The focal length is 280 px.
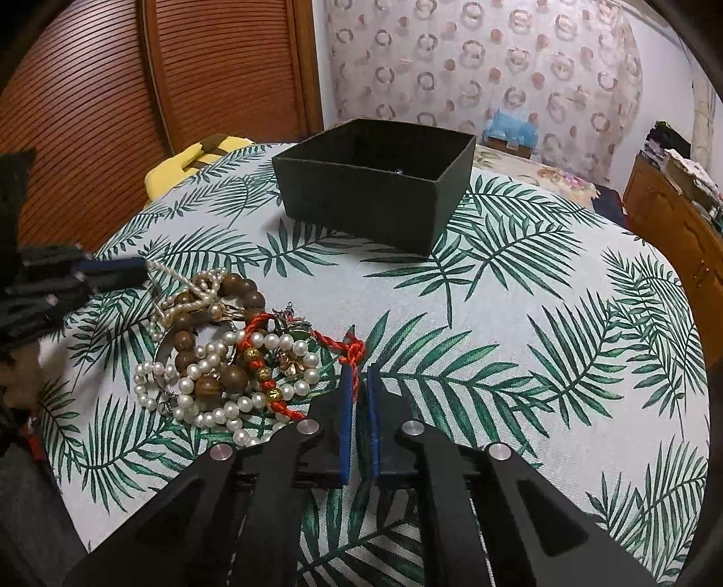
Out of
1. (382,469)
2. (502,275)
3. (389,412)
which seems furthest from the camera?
(502,275)

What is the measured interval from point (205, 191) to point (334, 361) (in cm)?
30.1

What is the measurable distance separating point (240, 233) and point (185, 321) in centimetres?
10.6

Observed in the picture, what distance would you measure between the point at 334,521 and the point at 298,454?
5.4 centimetres

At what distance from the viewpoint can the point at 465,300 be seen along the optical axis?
0.158 metres

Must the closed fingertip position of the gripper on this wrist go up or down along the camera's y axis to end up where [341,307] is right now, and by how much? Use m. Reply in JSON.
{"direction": "up", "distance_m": 0.035}

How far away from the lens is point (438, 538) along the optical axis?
1.59 inches

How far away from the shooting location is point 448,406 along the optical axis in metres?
0.119

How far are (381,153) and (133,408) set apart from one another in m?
0.307

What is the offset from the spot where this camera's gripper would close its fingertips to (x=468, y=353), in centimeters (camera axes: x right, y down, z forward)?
(5.5, -1.1, 0.6)

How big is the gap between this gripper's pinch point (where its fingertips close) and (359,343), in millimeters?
20

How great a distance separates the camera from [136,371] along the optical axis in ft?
0.395

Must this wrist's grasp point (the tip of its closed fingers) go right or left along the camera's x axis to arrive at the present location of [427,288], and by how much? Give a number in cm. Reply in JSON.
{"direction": "right", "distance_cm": 4.0}

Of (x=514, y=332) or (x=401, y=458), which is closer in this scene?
(x=401, y=458)

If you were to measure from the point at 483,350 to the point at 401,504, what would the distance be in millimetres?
87

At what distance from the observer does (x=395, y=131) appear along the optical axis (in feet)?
0.774

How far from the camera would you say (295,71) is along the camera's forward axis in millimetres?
944

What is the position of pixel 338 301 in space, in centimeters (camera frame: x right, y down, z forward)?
(-1.3, -0.2, 16.4)

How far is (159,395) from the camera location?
0.126 metres

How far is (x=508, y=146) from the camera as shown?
1387mm

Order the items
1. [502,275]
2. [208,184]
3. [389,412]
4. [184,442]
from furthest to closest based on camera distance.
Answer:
[208,184]
[502,275]
[184,442]
[389,412]

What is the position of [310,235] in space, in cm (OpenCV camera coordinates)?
(-3.8, -5.3, 20.7)

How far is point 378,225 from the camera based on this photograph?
18.3 centimetres

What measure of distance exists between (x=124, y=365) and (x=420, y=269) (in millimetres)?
218

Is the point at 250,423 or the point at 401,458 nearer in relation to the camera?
the point at 401,458

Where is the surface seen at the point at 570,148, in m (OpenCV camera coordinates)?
(1.449, -1.077, 1.280)

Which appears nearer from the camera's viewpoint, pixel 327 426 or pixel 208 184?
pixel 327 426
